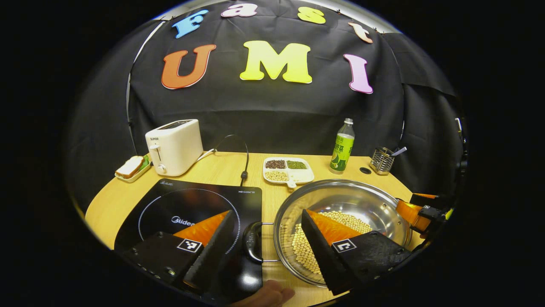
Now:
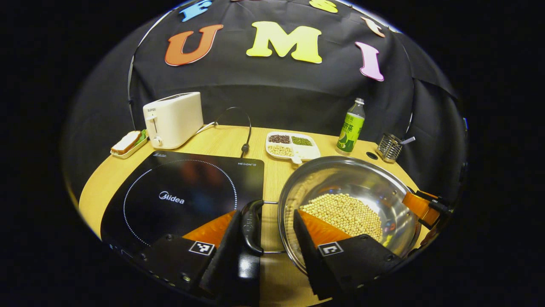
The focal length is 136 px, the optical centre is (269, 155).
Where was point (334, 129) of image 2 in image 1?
[328, 148]
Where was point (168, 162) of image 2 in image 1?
[175, 190]
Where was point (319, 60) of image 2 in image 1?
[309, 80]
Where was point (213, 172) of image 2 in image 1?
[217, 199]
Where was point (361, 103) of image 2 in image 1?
[350, 123]
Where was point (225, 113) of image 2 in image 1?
[224, 140]
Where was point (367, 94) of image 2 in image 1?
[358, 108]
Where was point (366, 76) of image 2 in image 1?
[355, 90]
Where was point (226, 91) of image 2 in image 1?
[222, 117]
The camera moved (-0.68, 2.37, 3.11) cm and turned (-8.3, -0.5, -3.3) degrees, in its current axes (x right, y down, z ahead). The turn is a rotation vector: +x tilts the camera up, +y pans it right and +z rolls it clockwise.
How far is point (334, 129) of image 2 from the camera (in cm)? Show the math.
Same point in image 1: (328, 148)
Lens distortion: too large to triangulate
Depth ≈ 60.8 cm
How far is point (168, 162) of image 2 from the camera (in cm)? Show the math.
Same point in image 1: (175, 190)
Lens distortion: too large to triangulate
Depth ≈ 21.3 cm
